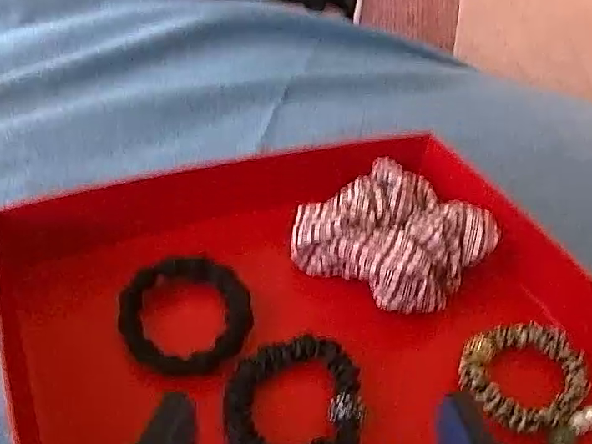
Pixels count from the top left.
Input: Is the breadth of the plaid scrunchie near (394,238) smaller than 2 inches? Write 1 for yes and 0 for no.
Output: 0
Input: distance camera the red tray near (56,380)
Output: The camera is 6.7 inches from the red tray near (56,380).
